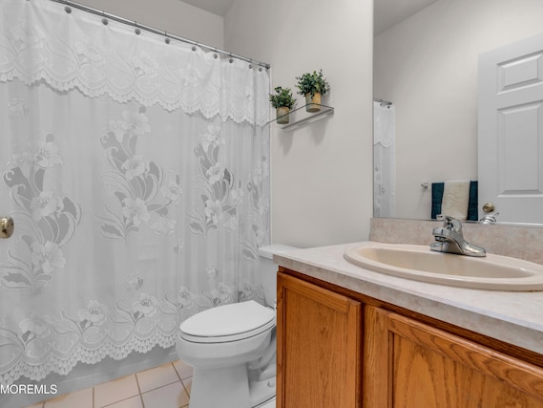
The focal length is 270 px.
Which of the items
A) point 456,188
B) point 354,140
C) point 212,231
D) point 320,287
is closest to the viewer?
point 320,287

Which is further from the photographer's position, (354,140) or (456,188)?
(354,140)

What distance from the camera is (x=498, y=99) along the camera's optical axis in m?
0.89

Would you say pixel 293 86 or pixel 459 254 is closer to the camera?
pixel 459 254

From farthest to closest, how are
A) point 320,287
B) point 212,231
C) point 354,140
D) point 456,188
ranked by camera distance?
1. point 212,231
2. point 354,140
3. point 456,188
4. point 320,287

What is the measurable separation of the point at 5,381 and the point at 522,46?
96.4 inches

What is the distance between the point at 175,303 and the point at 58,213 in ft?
2.57

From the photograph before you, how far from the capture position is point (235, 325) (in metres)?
1.23

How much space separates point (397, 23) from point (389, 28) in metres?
0.03

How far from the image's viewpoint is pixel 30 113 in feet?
4.16

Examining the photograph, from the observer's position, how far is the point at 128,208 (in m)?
1.47

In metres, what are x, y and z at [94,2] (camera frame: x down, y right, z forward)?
(-1.45, -1.28, 1.92)

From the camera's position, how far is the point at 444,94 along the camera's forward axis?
3.40 feet

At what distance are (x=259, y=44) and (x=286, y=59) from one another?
42 cm

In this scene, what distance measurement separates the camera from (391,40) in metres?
1.19

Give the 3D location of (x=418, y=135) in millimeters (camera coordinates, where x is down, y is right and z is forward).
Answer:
(-286, 611, 1128)

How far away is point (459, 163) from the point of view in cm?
99

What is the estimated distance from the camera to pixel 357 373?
2.21 ft

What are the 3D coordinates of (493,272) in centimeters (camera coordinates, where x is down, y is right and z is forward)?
(19, 62, 76)

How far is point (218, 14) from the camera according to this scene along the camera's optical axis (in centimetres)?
244

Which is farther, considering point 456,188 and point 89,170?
point 89,170

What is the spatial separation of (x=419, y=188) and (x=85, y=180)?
5.28ft

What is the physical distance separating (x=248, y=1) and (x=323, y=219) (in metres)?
1.84
